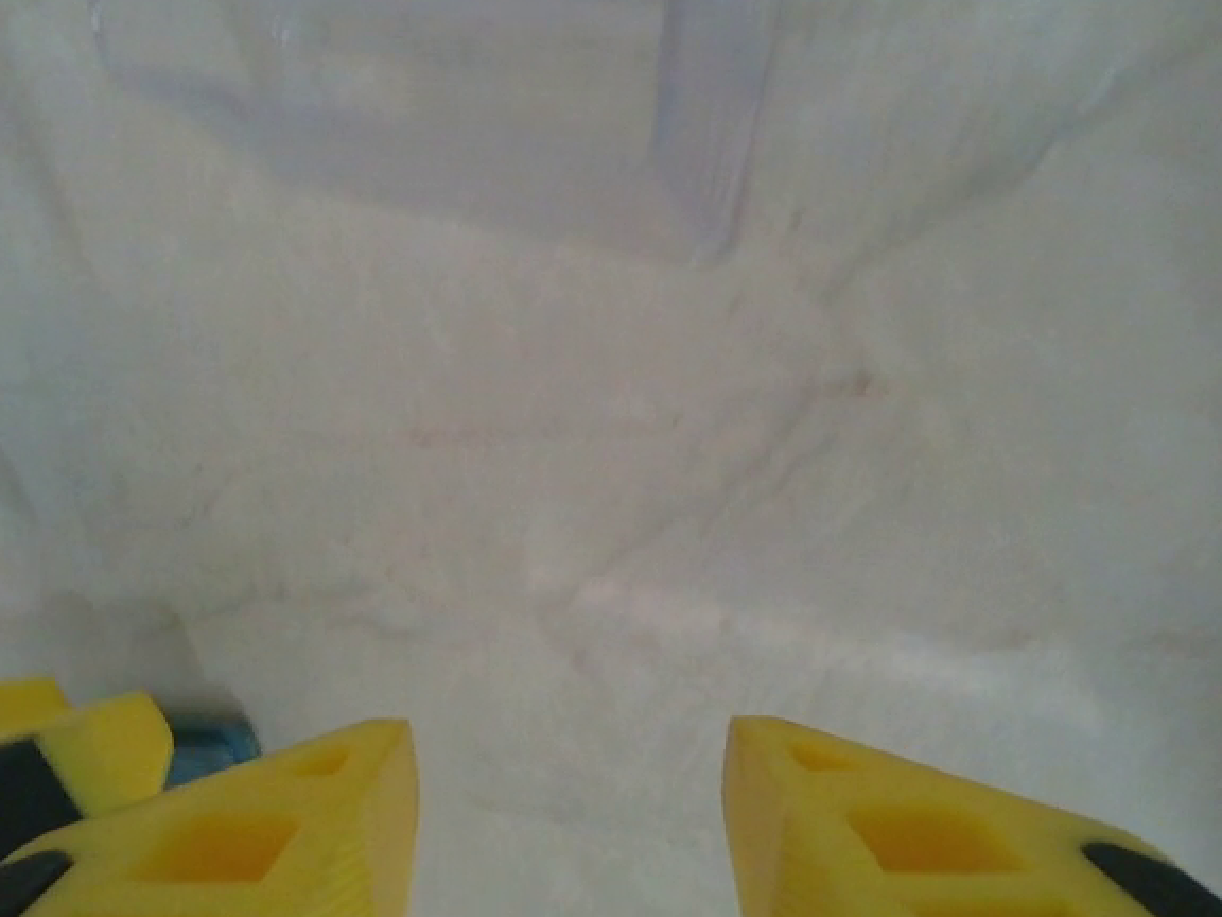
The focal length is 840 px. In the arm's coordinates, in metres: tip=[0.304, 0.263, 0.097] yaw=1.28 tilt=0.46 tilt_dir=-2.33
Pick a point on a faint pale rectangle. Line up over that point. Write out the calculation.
Faint pale rectangle: at (438, 81)
Going straight down, the gripper lands at: (734, 523)
Gap right in the image ≈ -0.062 m
Gap up in the image ≈ 0.086 m
Image right, in the arm's axes = (cos(yaw), sin(yaw)) = (cos(1.28), sin(1.28)) = (0.287, 0.958)
Image up, in the arm's axes = (-sin(yaw), cos(yaw)) = (-0.958, 0.287)
Move = gap right · image right + gap up · image up = -0.062 · (0.287, 0.958) + 0.086 · (-0.958, 0.287) = (-0.100, -0.035) m
Goal = tip + move = (0.304, 0.263) + (-0.100, -0.035) = (0.204, 0.228) m
Distance to move = √((-0.100)² + (-0.035)²) = 0.106 m
Lined up already (within 0.02 m)? 0.106 ≥ 0.02, so no
